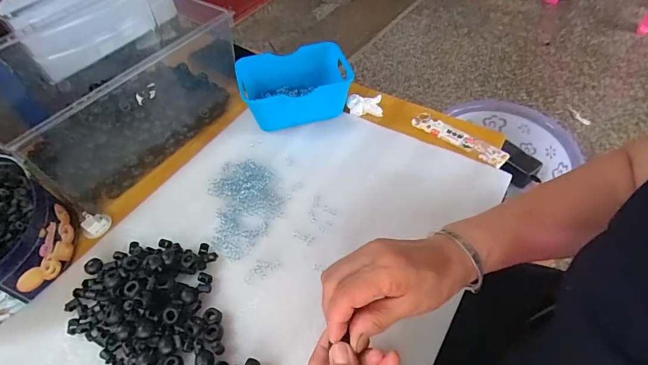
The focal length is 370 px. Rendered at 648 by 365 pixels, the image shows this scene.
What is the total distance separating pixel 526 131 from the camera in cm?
83.4

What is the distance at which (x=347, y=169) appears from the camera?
48.8 cm

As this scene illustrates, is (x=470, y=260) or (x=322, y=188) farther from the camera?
(x=322, y=188)

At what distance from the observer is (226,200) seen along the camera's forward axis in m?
0.456

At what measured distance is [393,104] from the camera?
1.865ft

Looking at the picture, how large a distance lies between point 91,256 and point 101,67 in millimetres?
1236

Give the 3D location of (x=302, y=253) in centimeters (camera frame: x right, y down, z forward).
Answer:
(-2.4, 7.7, 40.6)

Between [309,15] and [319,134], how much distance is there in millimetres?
1267

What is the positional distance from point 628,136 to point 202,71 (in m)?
1.294

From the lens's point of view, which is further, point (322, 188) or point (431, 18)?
point (431, 18)

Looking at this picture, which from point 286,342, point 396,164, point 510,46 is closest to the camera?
point 286,342

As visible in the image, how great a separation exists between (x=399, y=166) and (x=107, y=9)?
1.276 m

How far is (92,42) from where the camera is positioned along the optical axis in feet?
4.267

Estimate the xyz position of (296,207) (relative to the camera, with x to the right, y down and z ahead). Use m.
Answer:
(-0.033, 0.030, 0.447)

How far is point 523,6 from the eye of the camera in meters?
1.653

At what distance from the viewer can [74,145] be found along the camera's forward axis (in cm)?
50.5

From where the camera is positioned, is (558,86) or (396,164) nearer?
(396,164)

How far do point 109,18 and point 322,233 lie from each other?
4.208ft

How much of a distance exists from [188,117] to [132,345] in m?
0.313

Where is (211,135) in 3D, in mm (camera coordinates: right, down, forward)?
(-163, -68, 541)

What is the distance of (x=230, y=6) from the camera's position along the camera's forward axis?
5.875 feet

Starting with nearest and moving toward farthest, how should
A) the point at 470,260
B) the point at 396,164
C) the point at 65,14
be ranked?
the point at 470,260 → the point at 396,164 → the point at 65,14

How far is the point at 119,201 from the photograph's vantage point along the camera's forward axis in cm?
47.7
